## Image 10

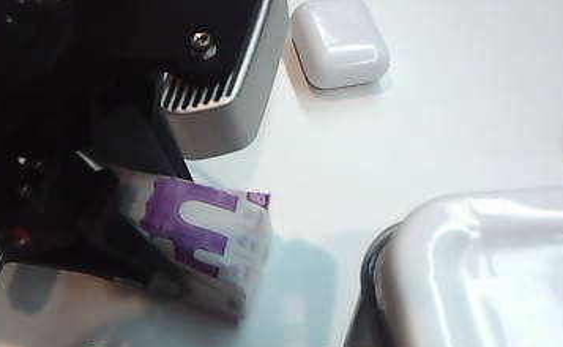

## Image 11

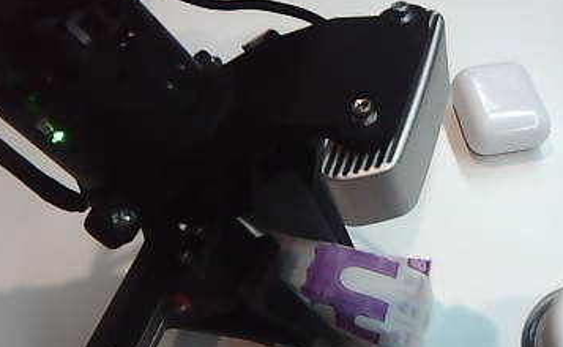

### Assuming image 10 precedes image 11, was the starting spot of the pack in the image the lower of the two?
no

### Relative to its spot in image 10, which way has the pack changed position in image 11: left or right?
right

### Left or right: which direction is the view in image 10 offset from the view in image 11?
right

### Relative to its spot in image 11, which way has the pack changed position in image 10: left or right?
left

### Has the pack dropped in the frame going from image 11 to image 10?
no

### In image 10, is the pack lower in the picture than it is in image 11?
no

